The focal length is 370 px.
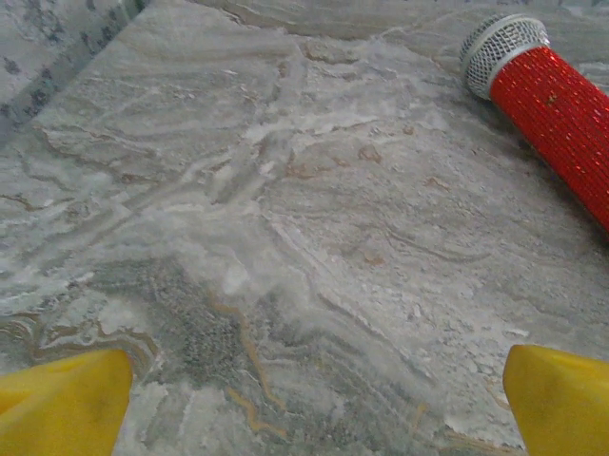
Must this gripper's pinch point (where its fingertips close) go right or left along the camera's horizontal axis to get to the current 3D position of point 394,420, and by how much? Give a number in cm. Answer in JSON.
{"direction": "right", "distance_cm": 3.0}

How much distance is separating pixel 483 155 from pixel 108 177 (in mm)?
223

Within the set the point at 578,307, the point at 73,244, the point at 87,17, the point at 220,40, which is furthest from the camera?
the point at 87,17

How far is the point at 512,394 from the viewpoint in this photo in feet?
0.295

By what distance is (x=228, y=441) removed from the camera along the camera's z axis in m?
0.135

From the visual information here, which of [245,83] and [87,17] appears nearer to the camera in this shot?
[245,83]

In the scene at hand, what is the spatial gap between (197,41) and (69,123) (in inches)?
5.11

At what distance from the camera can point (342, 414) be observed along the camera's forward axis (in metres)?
0.139

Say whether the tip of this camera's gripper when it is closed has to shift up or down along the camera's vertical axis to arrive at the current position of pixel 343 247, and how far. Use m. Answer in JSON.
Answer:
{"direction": "up", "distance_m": 0.026}

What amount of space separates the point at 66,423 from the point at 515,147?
0.243 meters

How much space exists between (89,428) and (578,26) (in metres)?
0.414

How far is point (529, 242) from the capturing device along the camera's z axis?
7.08 inches

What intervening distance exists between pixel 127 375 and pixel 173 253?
0.320 ft

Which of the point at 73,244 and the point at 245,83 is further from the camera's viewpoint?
the point at 245,83

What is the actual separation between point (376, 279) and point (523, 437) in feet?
0.301

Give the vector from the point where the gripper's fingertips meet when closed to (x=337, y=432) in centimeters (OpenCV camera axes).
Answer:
(0.9, 3.9, 4.2)

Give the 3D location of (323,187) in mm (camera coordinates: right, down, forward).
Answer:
(8, -23, 208)

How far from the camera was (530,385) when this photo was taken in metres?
0.083

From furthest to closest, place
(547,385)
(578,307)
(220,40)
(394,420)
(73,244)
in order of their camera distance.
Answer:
(220,40), (73,244), (578,307), (394,420), (547,385)

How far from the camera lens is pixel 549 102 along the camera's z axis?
0.624 ft

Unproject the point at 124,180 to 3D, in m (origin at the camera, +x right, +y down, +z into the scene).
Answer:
(-0.109, -0.028, 0.220)

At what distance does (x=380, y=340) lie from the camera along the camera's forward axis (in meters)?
0.155

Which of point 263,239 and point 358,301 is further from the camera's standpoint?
point 263,239

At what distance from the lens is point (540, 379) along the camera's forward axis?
0.260 ft

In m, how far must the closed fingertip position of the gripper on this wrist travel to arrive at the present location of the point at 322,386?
0.059

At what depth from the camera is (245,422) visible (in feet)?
0.454

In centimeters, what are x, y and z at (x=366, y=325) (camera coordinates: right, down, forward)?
(2.5, 4.1, 15.9)
